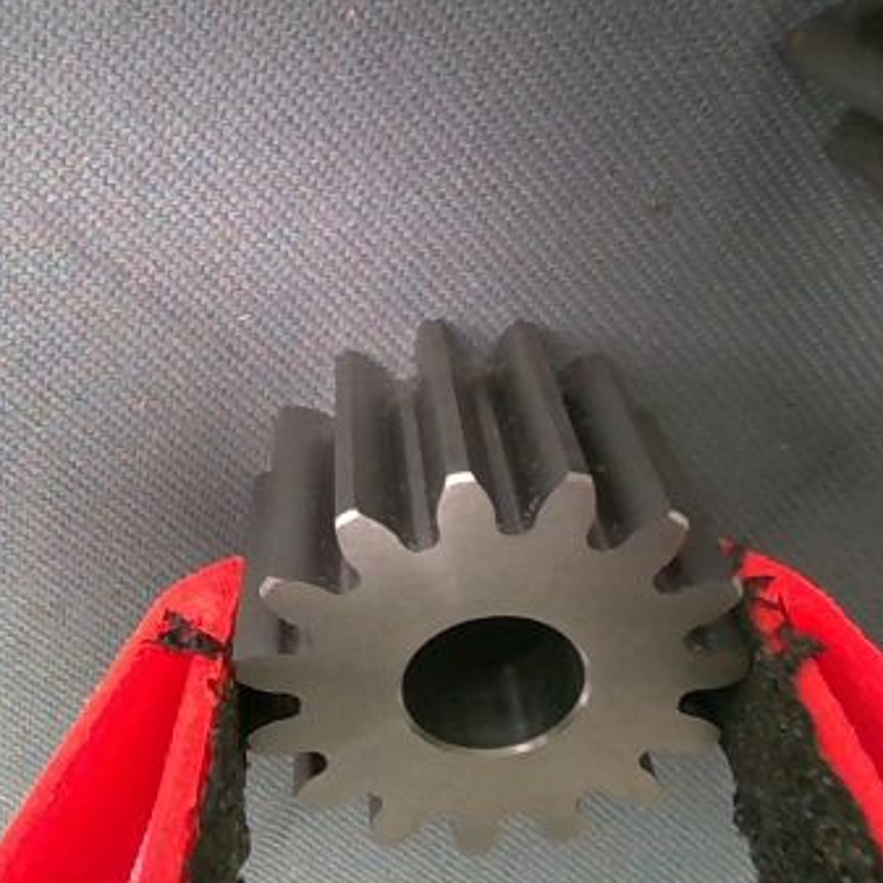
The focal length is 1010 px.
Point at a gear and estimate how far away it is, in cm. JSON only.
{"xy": [483, 606], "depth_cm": 7.6}
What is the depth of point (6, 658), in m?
0.11
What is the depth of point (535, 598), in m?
0.08
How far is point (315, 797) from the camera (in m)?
0.08
